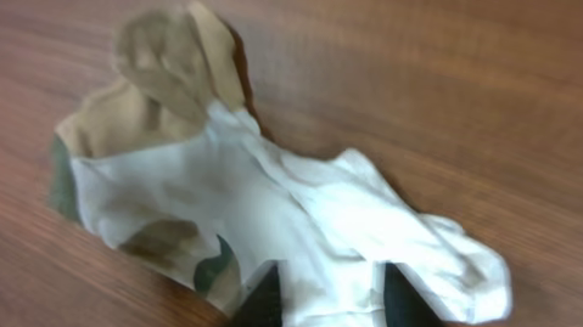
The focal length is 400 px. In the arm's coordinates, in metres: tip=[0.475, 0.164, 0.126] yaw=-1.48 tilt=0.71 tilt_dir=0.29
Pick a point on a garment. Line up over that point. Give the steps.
Garment: pixel (197, 198)
Going straight down, the gripper lands at: (382, 258)
Offset right in the picture ≈ -0.115 m
Offset up in the picture ≈ 0.035 m
Picture right, in the arm's axes = (cos(yaw), sin(yaw)) = (cos(-1.48), sin(-1.48)) = (0.091, -0.996)
Picture up, in the arm's axes = (-sin(yaw), cos(yaw)) = (0.996, 0.091)
Move = offset right × picture right + offset up × picture up = -0.115 × (0.091, -0.996) + 0.035 × (0.996, 0.091) = (0.024, 0.118) m
Goal = tip + move = (0.475, 0.164) + (0.024, 0.118) = (0.499, 0.282) m
Distance to move = √(0.024² + 0.118²) = 0.120 m
Lined up before the move (within 0.02 m)? 0.120 ≥ 0.02, so no
